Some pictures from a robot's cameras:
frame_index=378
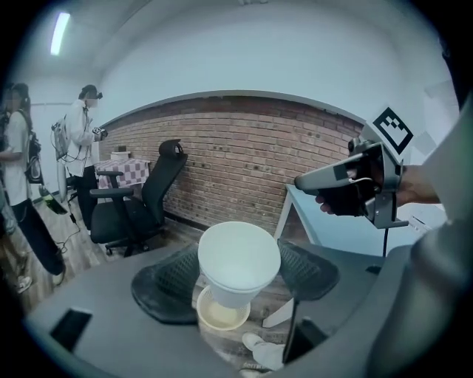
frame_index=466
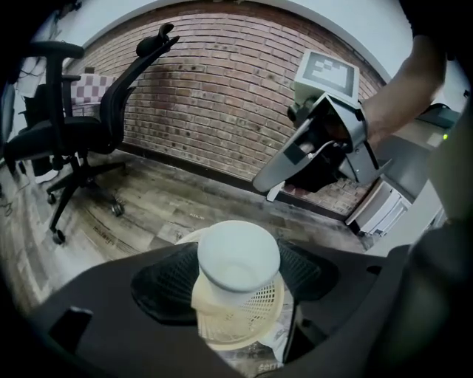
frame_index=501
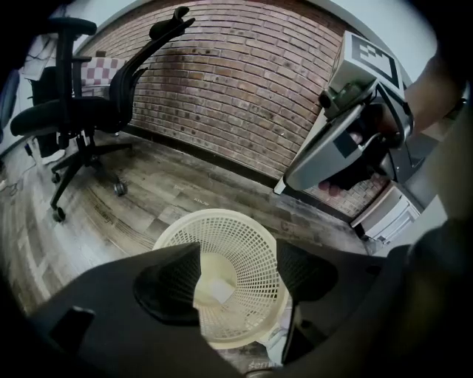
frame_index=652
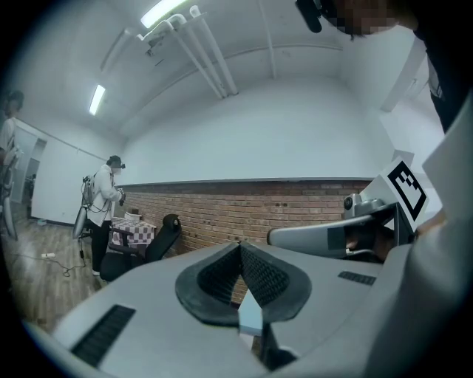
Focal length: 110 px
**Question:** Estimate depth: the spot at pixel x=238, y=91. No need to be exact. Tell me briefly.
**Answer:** Depth: 138 centimetres.

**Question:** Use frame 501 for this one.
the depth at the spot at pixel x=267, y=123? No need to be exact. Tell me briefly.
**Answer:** The depth is 66 centimetres.

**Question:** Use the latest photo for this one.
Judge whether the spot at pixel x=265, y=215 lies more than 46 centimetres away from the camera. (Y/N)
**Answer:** Y

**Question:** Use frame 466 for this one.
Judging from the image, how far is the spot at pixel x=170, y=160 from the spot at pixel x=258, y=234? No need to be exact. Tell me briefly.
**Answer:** Just about 100 centimetres.

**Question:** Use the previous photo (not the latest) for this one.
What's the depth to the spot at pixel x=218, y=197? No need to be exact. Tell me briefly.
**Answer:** Roughly 64 centimetres from the viewpoint.

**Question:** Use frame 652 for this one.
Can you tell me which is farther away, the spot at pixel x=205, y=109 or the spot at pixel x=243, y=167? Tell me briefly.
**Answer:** The spot at pixel x=205, y=109, it's more distant.

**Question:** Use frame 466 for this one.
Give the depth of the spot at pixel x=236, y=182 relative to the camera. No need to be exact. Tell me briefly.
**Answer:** Approximately 91 centimetres.

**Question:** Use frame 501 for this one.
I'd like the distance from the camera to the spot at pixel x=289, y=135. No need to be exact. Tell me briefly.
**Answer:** It's 67 centimetres away.

